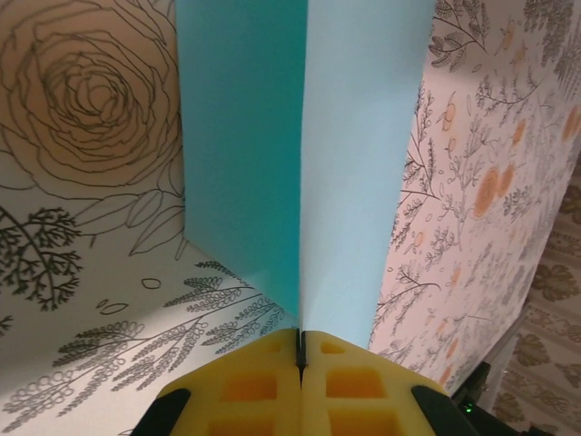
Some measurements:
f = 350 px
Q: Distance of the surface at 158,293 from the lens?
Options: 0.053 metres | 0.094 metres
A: 0.094 metres
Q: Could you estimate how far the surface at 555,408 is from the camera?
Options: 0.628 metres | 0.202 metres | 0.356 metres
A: 0.628 metres
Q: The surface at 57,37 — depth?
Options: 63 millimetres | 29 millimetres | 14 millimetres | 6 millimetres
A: 63 millimetres
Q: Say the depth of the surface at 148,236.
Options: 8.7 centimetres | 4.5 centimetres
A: 8.7 centimetres
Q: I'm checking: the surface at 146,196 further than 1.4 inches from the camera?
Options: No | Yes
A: Yes
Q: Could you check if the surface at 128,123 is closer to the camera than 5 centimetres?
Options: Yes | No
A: No
